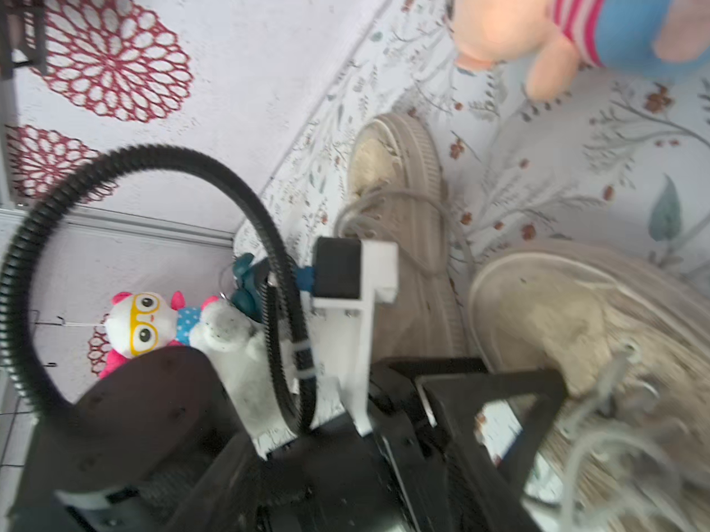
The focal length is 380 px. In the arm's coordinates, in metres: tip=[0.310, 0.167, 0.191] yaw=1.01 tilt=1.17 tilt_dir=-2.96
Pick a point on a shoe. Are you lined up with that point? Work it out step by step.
Shoe: at (698, 451)
Going straight down, the gripper lands at: (609, 421)
Gap right in the picture ≈ 0.025 m
Gap up in the picture ≈ -0.008 m
Picture right, in the arm's axes = (cos(yaw), sin(yaw)) = (cos(1.01), sin(1.01)) = (0.532, 0.847)
Picture up, in the arm's axes = (-sin(yaw), cos(yaw)) = (-0.847, 0.532)
Move = gap right × picture right + gap up × picture up = 0.025 × (0.532, 0.847) + (-0.008) × (-0.847, 0.532) = (0.020, 0.017) m
Target = tip + move = (0.310, 0.167) + (0.020, 0.017) = (0.330, 0.184) m
Distance to move = √(0.020² + 0.017²) = 0.026 m
Lined up (within 0.02 m)? 0.026 ≥ 0.02, so no
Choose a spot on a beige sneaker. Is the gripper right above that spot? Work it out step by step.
Beige sneaker: at (395, 210)
Going straight down, the gripper lands at: (609, 421)
Gap right in the picture ≈ -0.135 m
Gap up in the picture ≈ 0.132 m
Picture right, in the arm's axes = (cos(yaw), sin(yaw)) = (cos(1.01), sin(1.01)) = (0.532, 0.847)
Picture up, in the arm's axes = (-sin(yaw), cos(yaw)) = (-0.847, 0.532)
Move = gap right × picture right + gap up × picture up = -0.135 × (0.532, 0.847) + 0.132 × (-0.847, 0.532) = (-0.184, -0.044) m
Target = tip + move = (0.310, 0.167) + (-0.184, -0.044) = (0.126, 0.123) m
Distance to move = √((-0.184)² + (-0.044)²) = 0.189 m
Lined up (within 0.02 m)? 0.189 ≥ 0.02, so no
